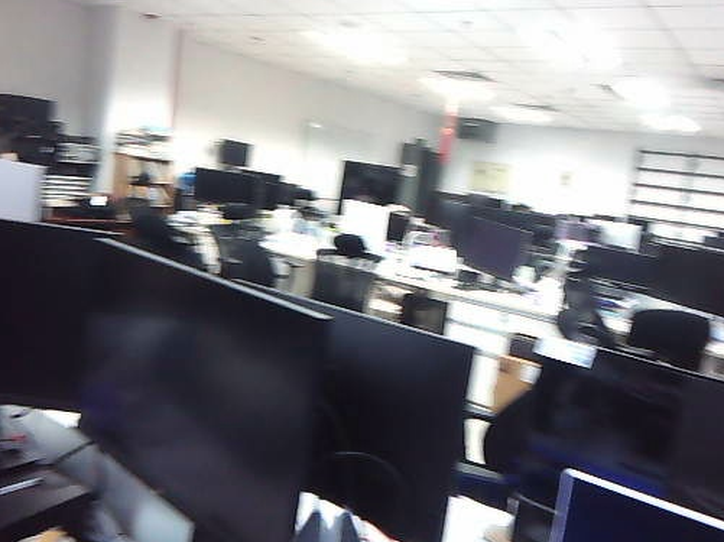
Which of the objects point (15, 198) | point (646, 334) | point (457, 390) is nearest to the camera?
point (457, 390)

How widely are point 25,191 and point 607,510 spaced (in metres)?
1.615

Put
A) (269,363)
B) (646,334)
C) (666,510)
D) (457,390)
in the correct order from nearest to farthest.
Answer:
1. (666,510)
2. (269,363)
3. (457,390)
4. (646,334)

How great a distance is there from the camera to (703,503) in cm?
86.7

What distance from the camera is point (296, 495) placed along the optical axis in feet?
2.467

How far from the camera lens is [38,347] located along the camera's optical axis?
3.933 ft

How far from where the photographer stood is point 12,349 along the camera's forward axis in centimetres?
120.3

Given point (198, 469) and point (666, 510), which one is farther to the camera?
point (198, 469)

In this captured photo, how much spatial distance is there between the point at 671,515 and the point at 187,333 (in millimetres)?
627

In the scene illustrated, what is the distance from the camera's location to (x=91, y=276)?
1114mm

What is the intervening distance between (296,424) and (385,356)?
1.007 ft

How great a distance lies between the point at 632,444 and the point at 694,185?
21.146ft

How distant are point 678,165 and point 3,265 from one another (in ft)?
21.883

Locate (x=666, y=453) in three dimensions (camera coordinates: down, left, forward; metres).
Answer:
(0.246, -0.412, 0.879)

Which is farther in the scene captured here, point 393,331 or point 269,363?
point 393,331

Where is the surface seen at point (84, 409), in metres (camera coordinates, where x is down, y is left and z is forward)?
(0.230, 0.460, 1.120)

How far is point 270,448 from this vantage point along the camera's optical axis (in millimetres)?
780

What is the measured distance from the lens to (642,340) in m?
2.308

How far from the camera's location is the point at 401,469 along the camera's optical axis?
3.329 feet

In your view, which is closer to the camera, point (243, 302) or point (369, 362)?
point (243, 302)

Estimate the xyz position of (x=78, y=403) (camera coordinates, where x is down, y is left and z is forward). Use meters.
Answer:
(0.223, 0.475, 1.134)

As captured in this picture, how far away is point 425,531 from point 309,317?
454 millimetres

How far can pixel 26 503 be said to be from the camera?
1.127m
